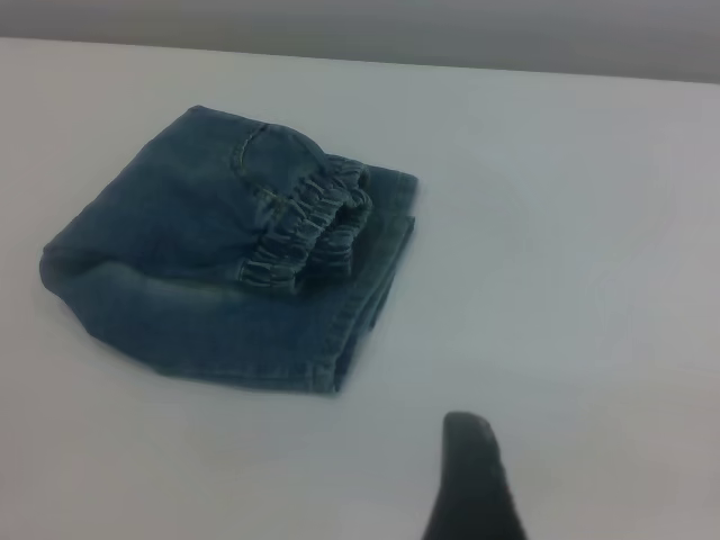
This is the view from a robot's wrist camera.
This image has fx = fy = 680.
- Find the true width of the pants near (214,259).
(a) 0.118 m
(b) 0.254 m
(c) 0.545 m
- b
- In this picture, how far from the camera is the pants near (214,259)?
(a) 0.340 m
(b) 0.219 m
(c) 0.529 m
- c
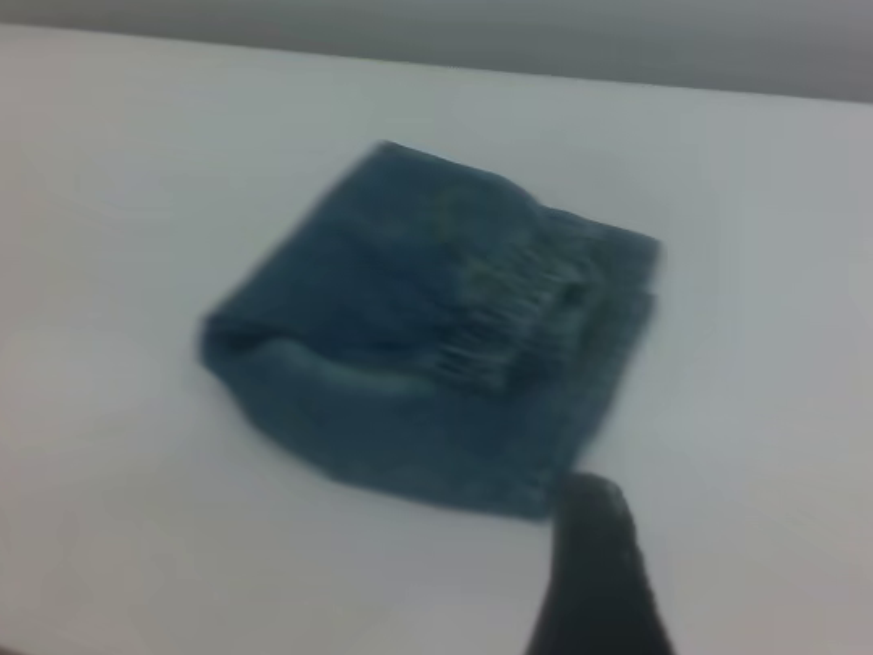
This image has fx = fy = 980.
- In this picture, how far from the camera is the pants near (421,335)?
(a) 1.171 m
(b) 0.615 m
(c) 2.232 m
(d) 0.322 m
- b
